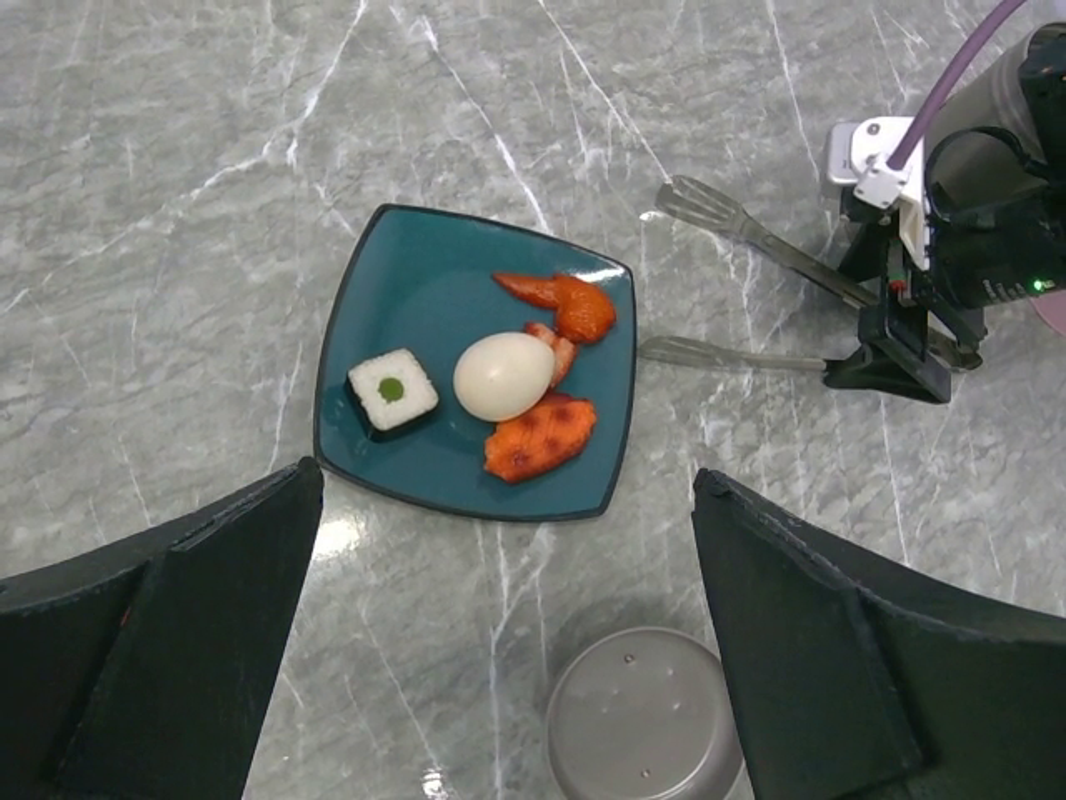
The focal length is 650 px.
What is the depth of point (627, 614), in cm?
39.1
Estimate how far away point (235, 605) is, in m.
0.108
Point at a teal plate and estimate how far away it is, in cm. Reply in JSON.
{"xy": [420, 290], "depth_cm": 40.2}
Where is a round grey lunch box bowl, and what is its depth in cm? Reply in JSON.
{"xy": [642, 729], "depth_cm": 36.5}
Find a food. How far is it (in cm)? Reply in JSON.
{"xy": [505, 370], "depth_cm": 36.2}
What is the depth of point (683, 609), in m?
0.399
